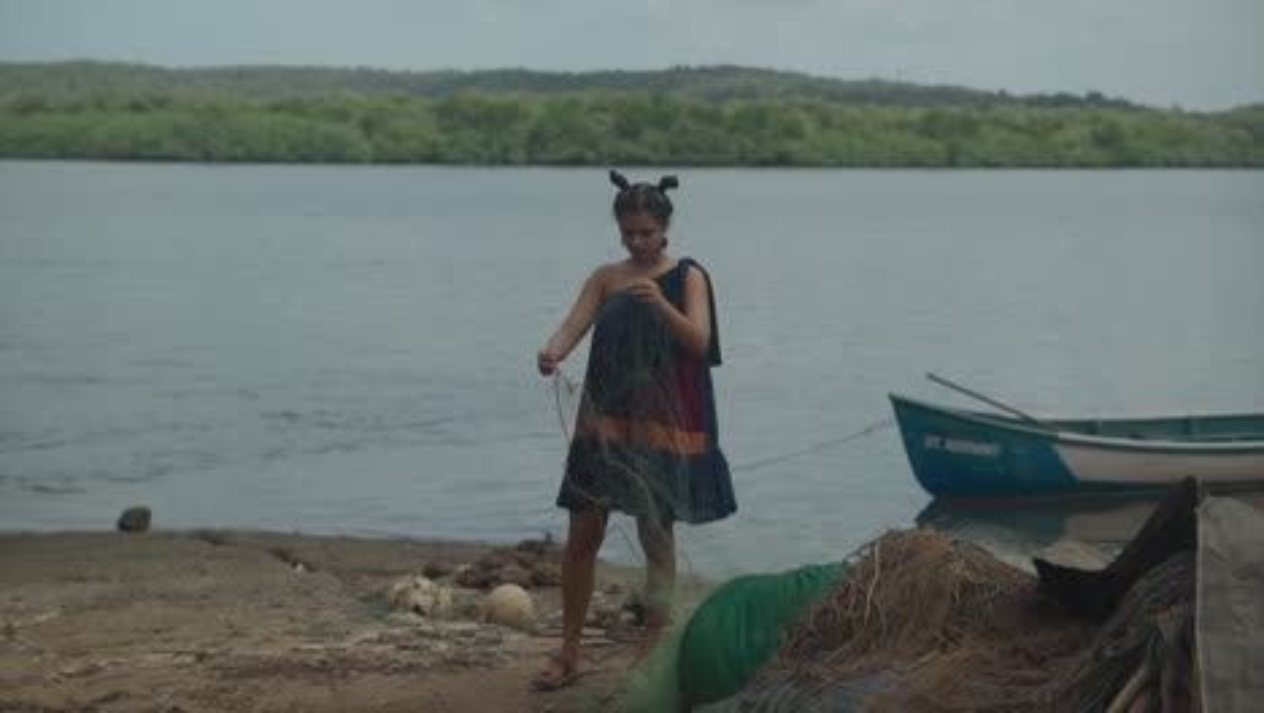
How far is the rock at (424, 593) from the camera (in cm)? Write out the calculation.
Endpoints: (389, 589), (452, 602)
Real size ≈ 26.2 cm
Size in pixels = √((452 - 389)² + (602 - 589)²) = 64 px
Focal length ≈ 2230 px
Distance from the camera = focal length · real size / size in pixels = 2230 · 26.2 / 64 = 912.9 cm
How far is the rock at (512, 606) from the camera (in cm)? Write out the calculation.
Endpoints: (483, 607), (535, 607)
Real size ≈ 20.3 cm
Size in pixels = 535 - 483 = 52 px
Distance from the camera = focal length · real size / size in pixels = 2230 · 20.3 / 52 = 870.6 cm
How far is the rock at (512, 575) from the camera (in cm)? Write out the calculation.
Endpoints: (496, 573), (532, 578)
Real size ≈ 16.6 cm
Size in pixels = √((532 - 496)² + (578 - 573)²) = 36 px
Distance from the camera = focal length · real size / size in pixels = 2230 · 16.6 / 36 = 1028.3 cm
